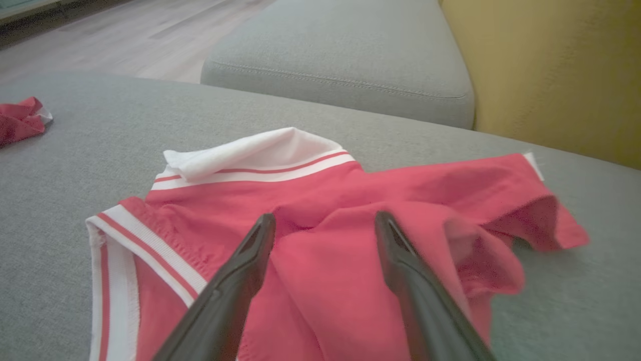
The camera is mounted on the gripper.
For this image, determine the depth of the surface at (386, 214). 4.0in
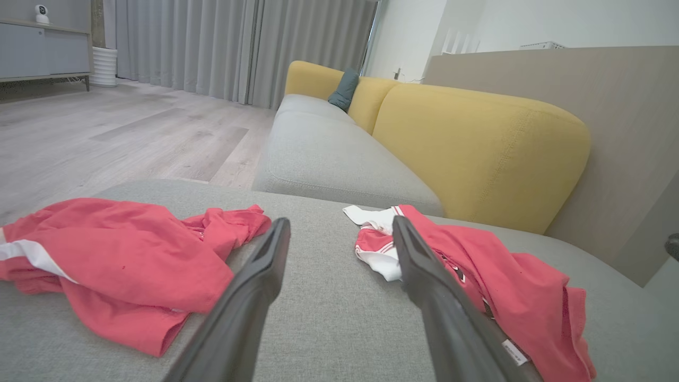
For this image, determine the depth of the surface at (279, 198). 18.7in
